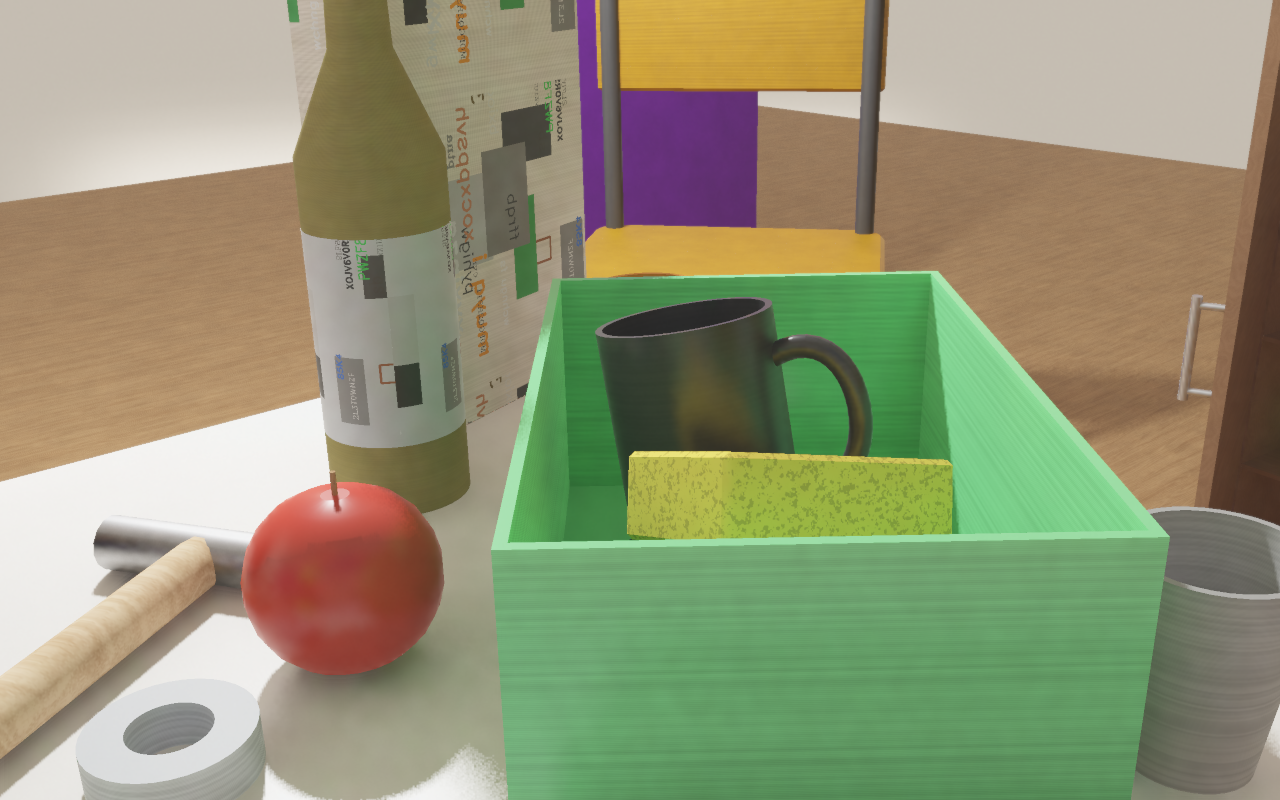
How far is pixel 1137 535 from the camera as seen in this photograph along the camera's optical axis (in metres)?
0.368

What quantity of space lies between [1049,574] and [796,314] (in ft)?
0.978

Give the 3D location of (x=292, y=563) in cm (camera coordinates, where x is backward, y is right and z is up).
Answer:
(-48.4, -13.5, -6.4)

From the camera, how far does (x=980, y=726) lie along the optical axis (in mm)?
390

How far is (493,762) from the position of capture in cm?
46.5

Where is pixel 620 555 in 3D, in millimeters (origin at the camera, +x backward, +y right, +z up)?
(-368, -6, -46)

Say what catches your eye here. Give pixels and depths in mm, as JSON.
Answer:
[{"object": "hammer", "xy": [120, 615], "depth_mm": 526}]

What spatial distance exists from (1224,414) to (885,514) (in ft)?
3.362

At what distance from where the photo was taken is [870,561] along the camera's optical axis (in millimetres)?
369

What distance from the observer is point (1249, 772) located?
44.2 cm

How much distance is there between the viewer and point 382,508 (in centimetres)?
50.5

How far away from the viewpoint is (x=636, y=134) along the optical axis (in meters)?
2.220

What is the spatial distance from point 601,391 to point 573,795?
29.7 centimetres

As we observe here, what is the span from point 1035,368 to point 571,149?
2.026 meters

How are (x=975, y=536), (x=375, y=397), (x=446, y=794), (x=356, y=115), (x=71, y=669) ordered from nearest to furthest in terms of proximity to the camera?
(x=975, y=536)
(x=446, y=794)
(x=71, y=669)
(x=356, y=115)
(x=375, y=397)

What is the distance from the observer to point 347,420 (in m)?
0.645

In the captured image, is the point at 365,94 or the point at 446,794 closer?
the point at 446,794
